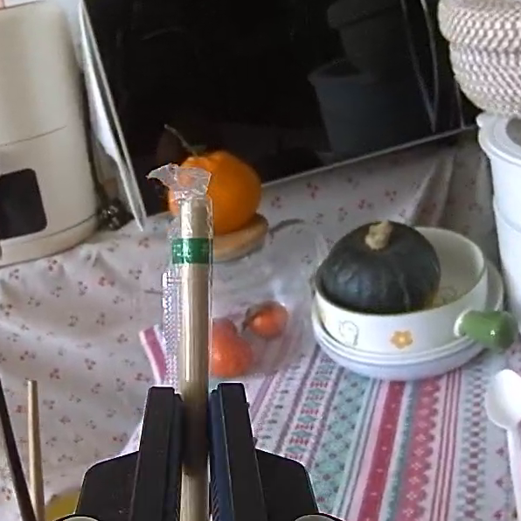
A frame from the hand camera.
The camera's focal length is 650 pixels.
Measured across, the squash at [384, 268] comes to 10.5 centimetres.
From the lens, the squash at [384, 268] is about 51.2 centimetres away.
Looking through the camera, the white spoon is about 44.3 centimetres away.
The Euclidean distance from the squash at [384, 268] to the white spoon at [510, 399] measures 14.8 centimetres.
